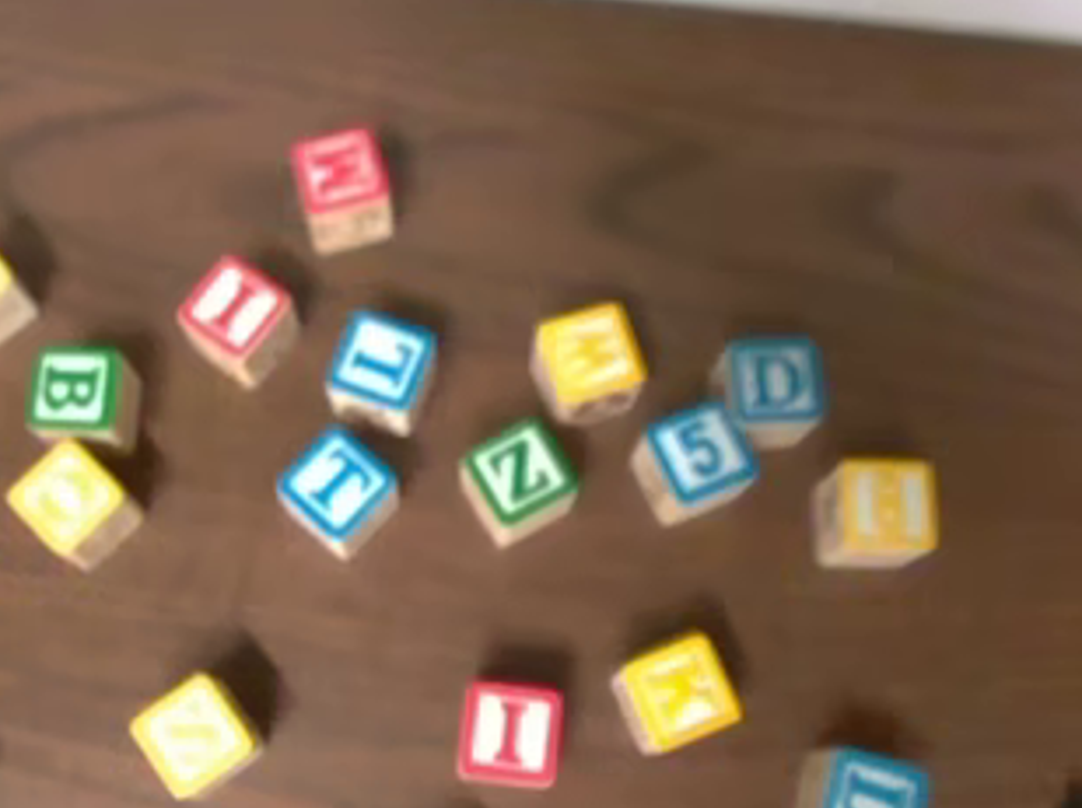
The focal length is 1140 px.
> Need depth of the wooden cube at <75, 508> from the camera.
Looks like 384 millimeters.
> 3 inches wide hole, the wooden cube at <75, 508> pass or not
yes
